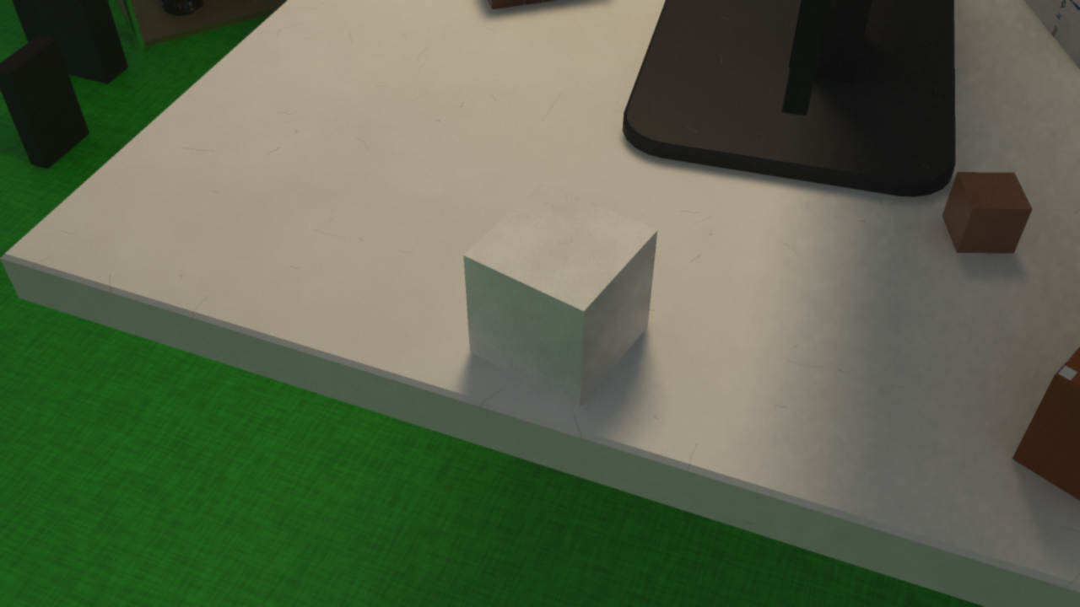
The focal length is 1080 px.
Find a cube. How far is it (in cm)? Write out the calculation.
Position in the image: (986, 212)
Endpoints: (943, 211), (1030, 213)
Size in the image = √((1030 − 943)² + (213 − 211)²) = 87 px
Actual size ≈ 3.9 cm
Distance from the camera = focal length × actual size ÷ size in the image = 1080 × 3.9 ÷ 87 = 48.4 cm
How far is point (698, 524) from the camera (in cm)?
145.4
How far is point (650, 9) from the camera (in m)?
0.664
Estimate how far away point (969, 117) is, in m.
0.583
